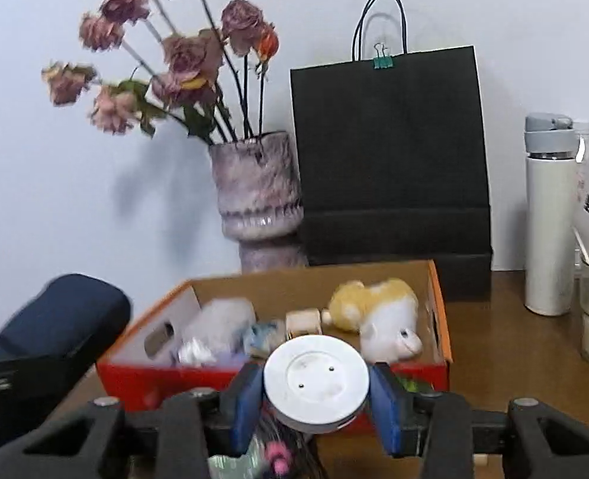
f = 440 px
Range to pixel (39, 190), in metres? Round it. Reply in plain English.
Pixel (39, 190) has a depth from the camera of 0.98 metres.
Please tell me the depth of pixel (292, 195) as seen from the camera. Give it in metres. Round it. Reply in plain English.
Relative to the camera, pixel (292, 195) sits at a depth of 0.64 metres.
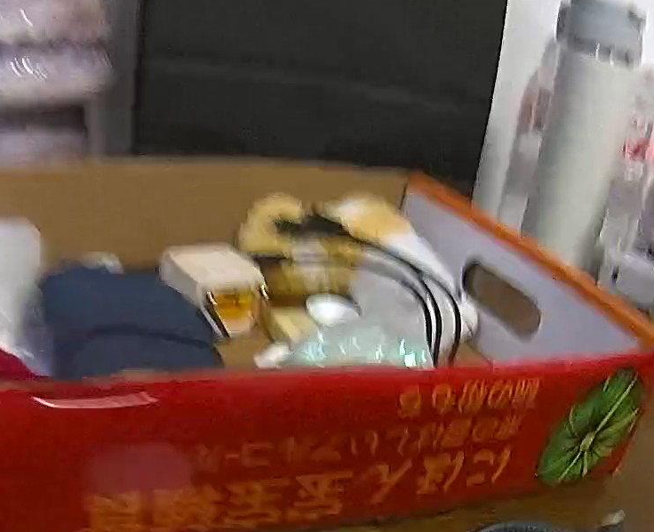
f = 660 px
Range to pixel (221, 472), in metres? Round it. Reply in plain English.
Pixel (221, 472) has a depth from the camera of 0.18 metres.
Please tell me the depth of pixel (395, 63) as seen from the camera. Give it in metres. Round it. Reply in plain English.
Relative to the camera, pixel (395, 63) sits at a depth of 0.46 metres.
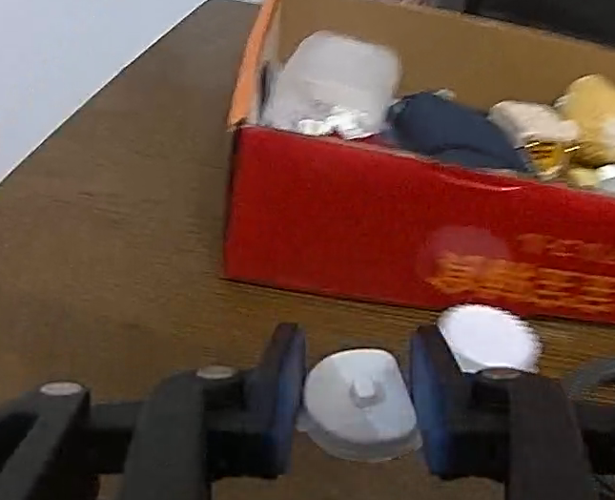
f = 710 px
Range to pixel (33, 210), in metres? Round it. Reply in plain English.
Pixel (33, 210) has a depth from the camera of 0.31 metres.
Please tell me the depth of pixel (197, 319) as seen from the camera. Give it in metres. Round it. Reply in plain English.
Relative to the camera, pixel (197, 319) sits at a depth of 0.27 metres.
